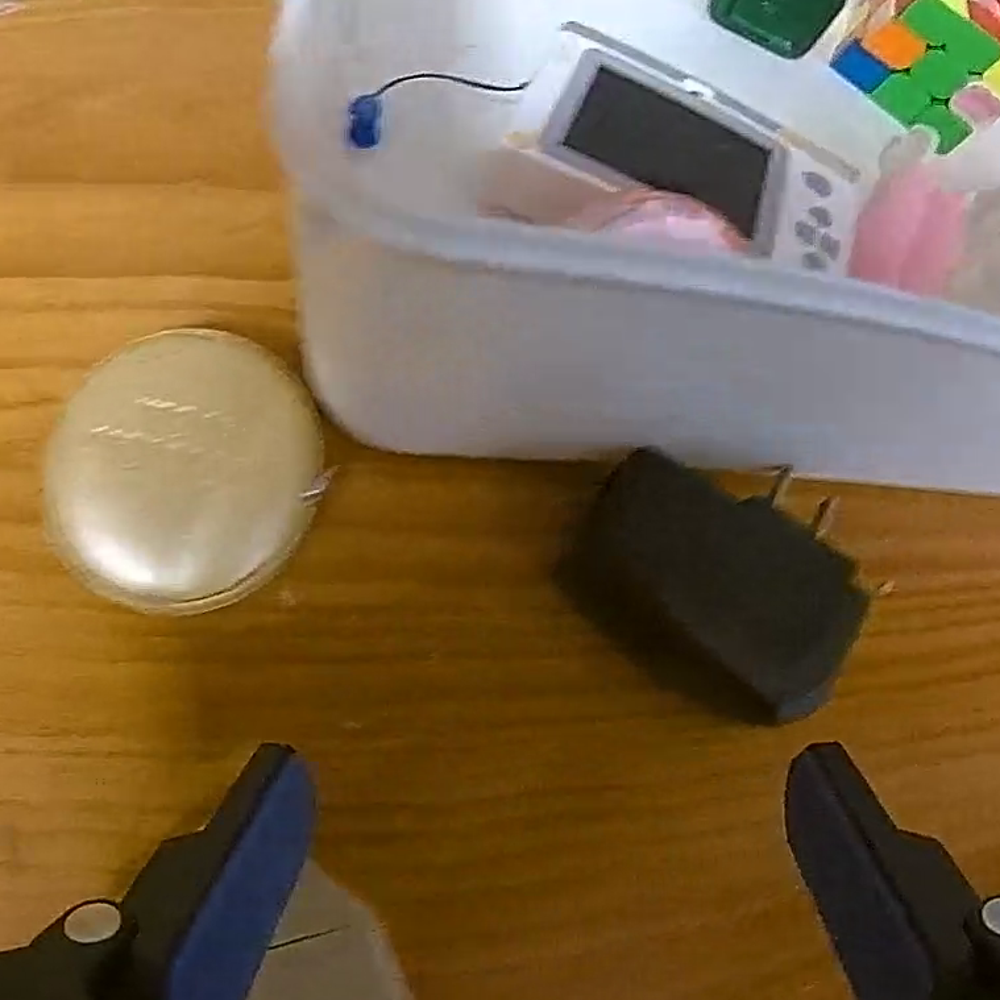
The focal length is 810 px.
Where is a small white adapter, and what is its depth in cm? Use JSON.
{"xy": [311, 983], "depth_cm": 11.0}
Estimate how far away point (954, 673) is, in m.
0.19
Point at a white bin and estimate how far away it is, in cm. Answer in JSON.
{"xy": [672, 352], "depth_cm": 11.3}
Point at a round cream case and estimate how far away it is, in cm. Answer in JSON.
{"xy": [183, 467], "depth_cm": 13.3}
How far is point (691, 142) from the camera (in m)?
0.17
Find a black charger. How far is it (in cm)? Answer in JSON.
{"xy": [710, 580], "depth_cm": 15.1}
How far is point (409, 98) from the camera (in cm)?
18.4
